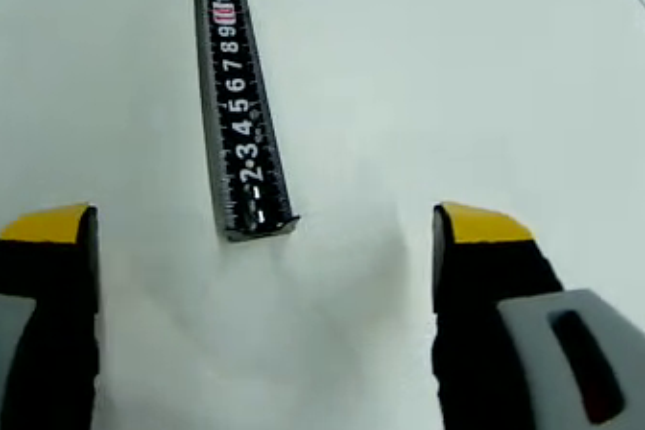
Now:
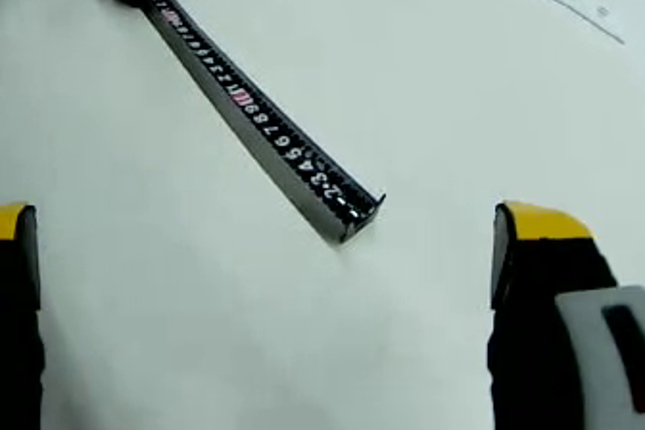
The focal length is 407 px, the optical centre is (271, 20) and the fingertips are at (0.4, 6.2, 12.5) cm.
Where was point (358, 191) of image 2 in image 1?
[279, 191]
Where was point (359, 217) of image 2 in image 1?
[265, 225]
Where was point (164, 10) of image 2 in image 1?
out of view
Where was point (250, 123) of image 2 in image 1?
[212, 51]
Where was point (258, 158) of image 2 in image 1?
[203, 98]
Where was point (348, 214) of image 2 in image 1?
[255, 214]
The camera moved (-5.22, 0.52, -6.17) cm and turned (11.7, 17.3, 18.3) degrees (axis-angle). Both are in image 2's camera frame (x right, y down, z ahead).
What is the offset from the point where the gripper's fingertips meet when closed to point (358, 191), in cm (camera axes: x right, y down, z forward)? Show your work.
In image 1: (279, 191)
Lens distortion: large, but it mostly cancels out here
Without the rotation = (279, 191) rotated by (-11.7, -17.3, -18.3) degrees = (225, 311)
Parallax in x = 225 - 358 = -133 px
Pixels from centre = 225 - 271 = -46 px
Depth = (focal length * move right - pixels from centre * move ahead) / parallax = (407 * (-5.22) - (-46) * (-6.17)) / (-133) = (-2124.54 - 283.82) / (-133) = -2408.36 / (-133) = 18.1 cm
Right of the camera ~ 4.2 cm
Down from the camera ~ 8.2 cm
Offset = (right, down, depth) - fingertips = (4.2, 8.2, 18.1) - (0.4, 6.2, 12.5) = (3.8, 2.0, 5.6) cm
Between the fingers? no
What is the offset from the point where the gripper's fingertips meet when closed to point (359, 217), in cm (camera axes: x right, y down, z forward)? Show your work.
In image 1: (265, 225)
Lens distortion: large, but it mostly cancels out here
Without the rotation = (265, 225) rotated by (-11.7, -17.3, -18.3) degrees = (223, 361)
Parallax in y = 361 - 217 = 144 px
Pixels from centre = 361 - 20 = 341 px
Depth = (focal length * move down - pixels from centre * move ahead) / parallax = (407 * 0.52 - 341 * (-6.17)) / 144 = (211.64 - (-2103.97)) / 144 = 2315.61 / 144 = 16.1 cm
Right of the camera ~ 3.9 cm
Down from the camera ~ 8.7 cm
Offset = (right, down, depth) - fingertips = (3.9, 8.7, 16.1) - (0.4, 6.2, 12.5) = (3.5, 2.5, 3.6) cm
Between the fingers? no
